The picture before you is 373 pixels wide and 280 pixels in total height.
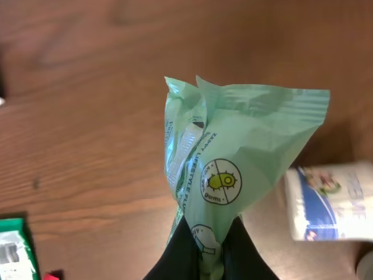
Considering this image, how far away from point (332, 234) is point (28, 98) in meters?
0.422

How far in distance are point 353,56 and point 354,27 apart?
0.105 feet

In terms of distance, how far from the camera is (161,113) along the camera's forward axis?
1.094ft

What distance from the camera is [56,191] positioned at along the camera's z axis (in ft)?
1.260

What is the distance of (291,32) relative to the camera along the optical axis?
285 mm

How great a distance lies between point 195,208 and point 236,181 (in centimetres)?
1.3

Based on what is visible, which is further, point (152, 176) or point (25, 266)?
point (25, 266)

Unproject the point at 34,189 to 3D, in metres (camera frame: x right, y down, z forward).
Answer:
(-0.225, 0.075, 0.393)

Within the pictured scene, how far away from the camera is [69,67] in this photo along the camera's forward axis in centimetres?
35.9

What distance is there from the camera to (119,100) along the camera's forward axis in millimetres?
346

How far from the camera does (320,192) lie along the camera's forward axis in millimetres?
227

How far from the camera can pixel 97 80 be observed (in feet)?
1.151

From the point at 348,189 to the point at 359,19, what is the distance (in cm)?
19.3

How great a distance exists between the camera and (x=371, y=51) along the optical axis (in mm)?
266

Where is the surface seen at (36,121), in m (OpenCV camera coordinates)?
(-0.216, -0.026, 0.380)

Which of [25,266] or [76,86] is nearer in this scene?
[76,86]

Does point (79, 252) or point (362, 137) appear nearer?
point (362, 137)
